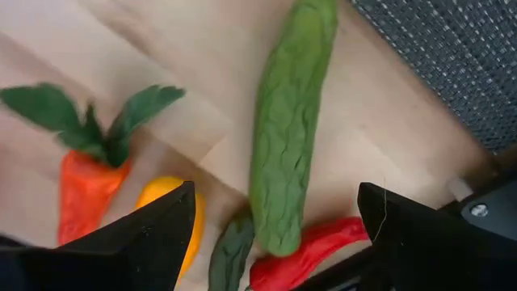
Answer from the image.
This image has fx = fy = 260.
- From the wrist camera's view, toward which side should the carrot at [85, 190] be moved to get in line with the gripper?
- right
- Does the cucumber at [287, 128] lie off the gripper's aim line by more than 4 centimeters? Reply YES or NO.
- NO
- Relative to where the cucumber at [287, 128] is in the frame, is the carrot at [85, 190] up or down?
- down
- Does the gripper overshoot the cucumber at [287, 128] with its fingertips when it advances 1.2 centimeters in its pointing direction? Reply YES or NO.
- NO
